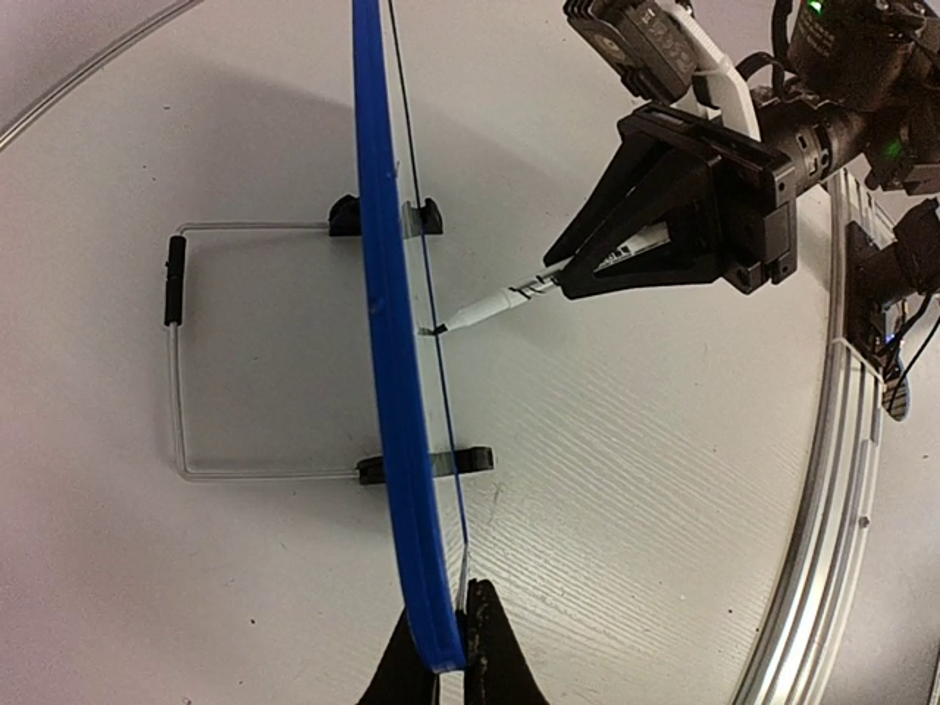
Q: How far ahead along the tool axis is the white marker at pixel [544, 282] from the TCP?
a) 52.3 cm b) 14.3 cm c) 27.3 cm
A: b)
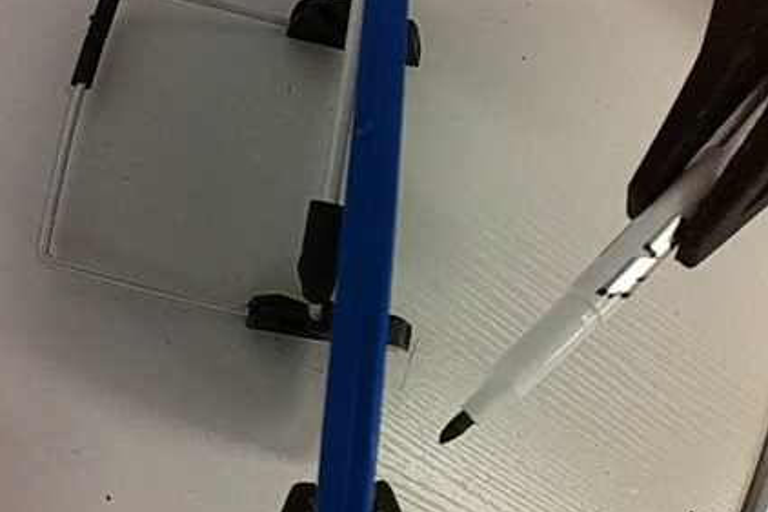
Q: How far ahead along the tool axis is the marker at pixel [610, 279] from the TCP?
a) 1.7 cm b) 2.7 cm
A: b)
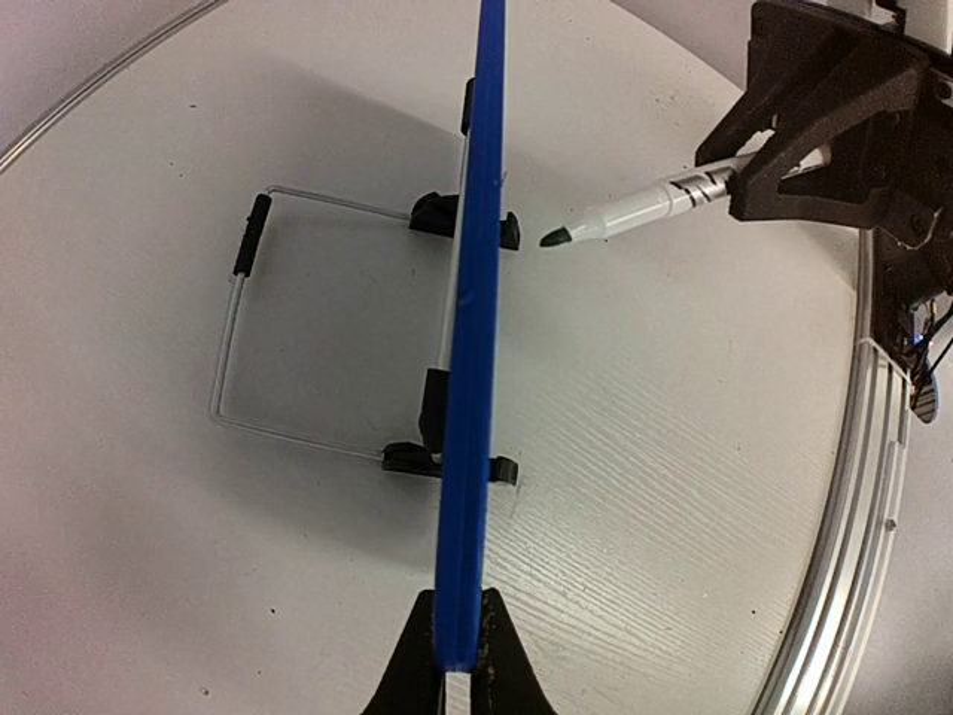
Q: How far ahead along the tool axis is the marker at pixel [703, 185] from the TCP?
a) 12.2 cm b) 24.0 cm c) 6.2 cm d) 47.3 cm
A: c)
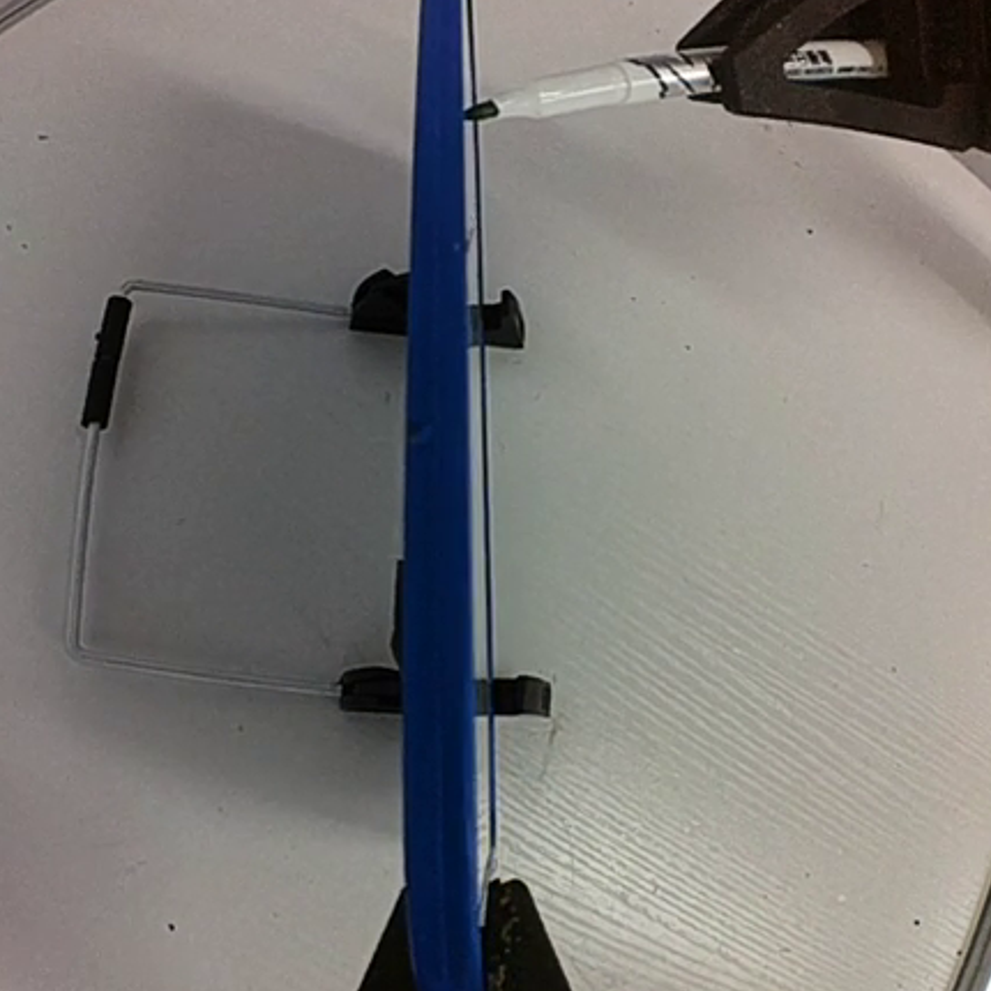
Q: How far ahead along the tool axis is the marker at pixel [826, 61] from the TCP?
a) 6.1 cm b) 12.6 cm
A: b)
